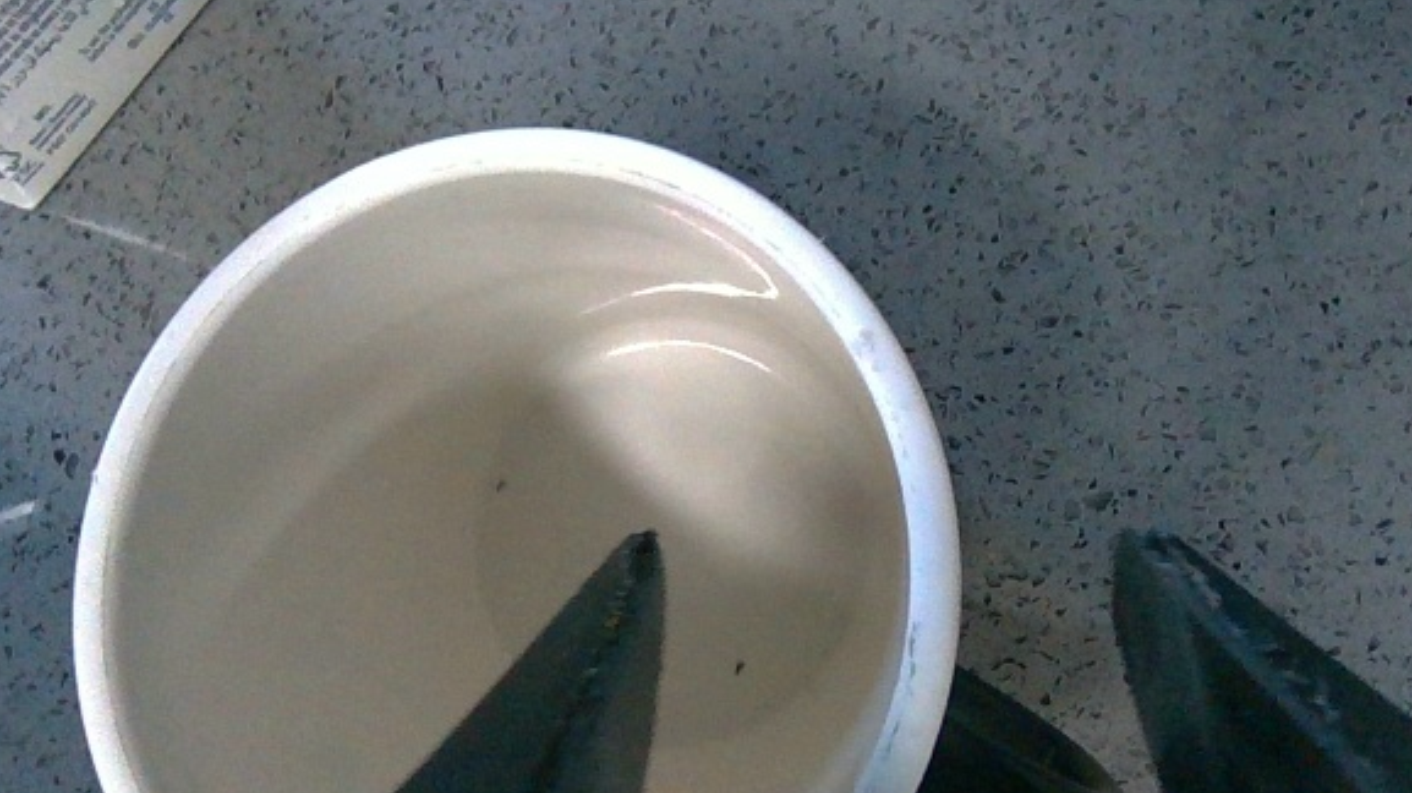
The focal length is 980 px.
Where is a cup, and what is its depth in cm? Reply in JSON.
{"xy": [321, 463], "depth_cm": 13.5}
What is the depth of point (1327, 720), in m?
0.07
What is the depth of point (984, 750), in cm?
11.1
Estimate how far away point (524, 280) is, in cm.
14.1
